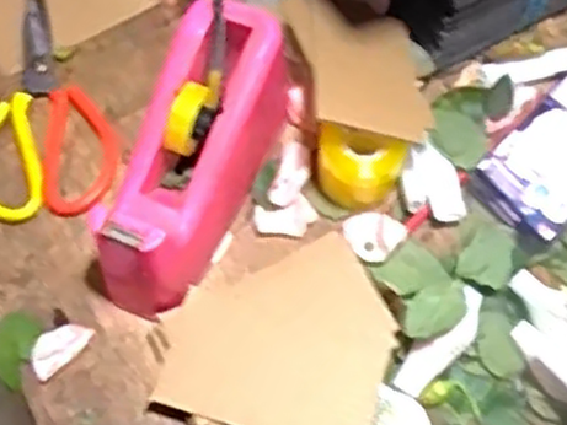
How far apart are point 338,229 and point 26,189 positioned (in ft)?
0.746

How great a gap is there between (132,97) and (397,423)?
0.313m

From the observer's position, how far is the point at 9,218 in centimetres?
64.7

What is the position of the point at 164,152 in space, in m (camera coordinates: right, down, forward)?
(-0.078, -0.039, 0.592)

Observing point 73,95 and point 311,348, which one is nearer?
point 311,348

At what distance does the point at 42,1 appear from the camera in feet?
2.353

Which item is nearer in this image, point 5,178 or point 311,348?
point 311,348

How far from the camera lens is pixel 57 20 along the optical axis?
2.324 ft

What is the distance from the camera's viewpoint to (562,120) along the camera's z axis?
60.9cm

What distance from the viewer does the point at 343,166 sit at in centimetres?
63.4

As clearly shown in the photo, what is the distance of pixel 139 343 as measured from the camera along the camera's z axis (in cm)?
61.9

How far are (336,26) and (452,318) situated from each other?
0.725 feet

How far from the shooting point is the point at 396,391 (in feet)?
1.935

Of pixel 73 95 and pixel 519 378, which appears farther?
pixel 73 95

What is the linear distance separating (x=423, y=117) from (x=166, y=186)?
18.3 centimetres

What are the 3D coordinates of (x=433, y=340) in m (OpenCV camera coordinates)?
(0.097, 0.083, 0.596)

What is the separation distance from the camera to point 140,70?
2.310ft

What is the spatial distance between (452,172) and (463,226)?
4.0cm

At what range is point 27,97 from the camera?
68.1 cm

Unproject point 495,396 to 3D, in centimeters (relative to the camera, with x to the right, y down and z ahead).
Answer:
(13.9, 12.1, 60.9)

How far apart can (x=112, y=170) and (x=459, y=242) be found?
0.258 metres
